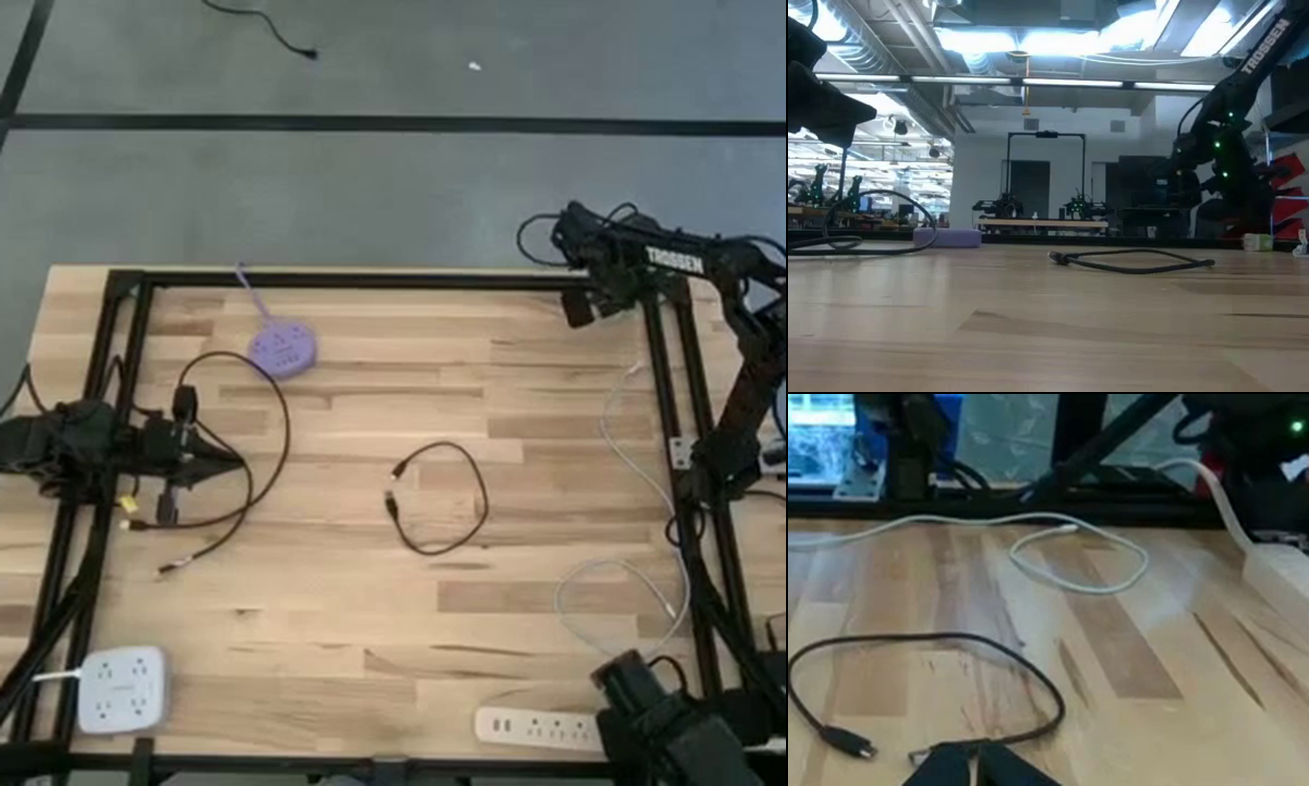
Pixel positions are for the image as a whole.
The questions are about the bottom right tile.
Operator: I'd like to know how much farther the surface at (x=877, y=533) is than the surface at (x=910, y=630) from where the camera is.
Robot: 21.5 cm
Operator: How far would I have to move to get from the surface at (x=1157, y=711) to the surface at (x=1099, y=486) in a straight line?
Robot: 48.0 cm
Operator: what's the real distance the surface at (x=910, y=630) to the surface at (x=877, y=533)
Robot: 24.8 cm
Operator: Give me the range from the camera to the surface at (x=1157, y=711).
Robot: 42.7 cm
Operator: How far does the surface at (x=983, y=766) sit from the surface at (x=823, y=724)?
Robot: 30.0 cm
Operator: The surface at (x=983, y=766) is how far from the camera?
Robot: 9.4 cm
Operator: I'd like the distance from the camera to the surface at (x=1099, y=486).
Robot: 86.2 cm
Operator: If I'm looking through this camera, how far away is the surface at (x=861, y=414)?
Robot: 69.2 cm
